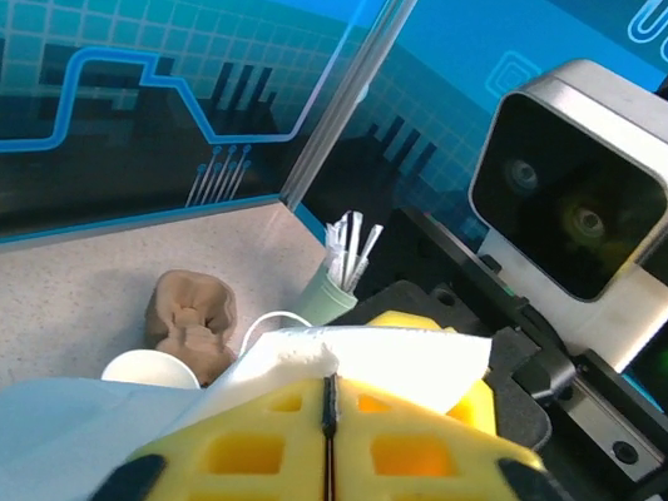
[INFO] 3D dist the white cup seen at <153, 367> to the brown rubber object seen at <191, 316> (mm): 198
